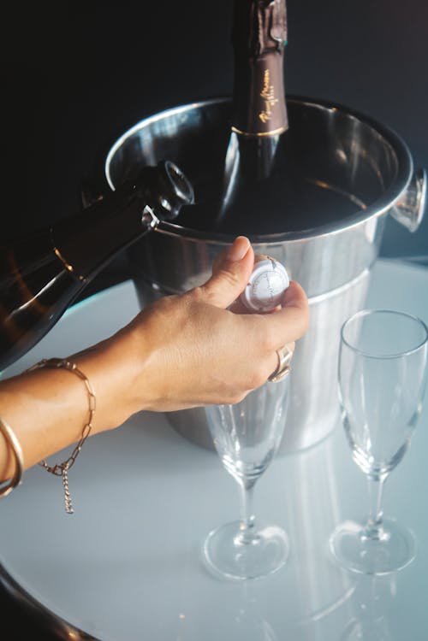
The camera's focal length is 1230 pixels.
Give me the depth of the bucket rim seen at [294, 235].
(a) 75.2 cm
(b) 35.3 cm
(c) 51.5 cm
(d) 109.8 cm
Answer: (a) 75.2 cm
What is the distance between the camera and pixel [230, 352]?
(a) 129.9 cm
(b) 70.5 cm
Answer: (b) 70.5 cm
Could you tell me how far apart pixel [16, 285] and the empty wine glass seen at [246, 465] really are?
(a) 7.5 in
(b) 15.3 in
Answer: (a) 7.5 in
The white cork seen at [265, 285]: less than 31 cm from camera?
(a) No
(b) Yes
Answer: (a) No
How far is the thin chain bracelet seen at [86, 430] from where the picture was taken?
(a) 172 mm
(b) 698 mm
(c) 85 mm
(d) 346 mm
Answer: (b) 698 mm
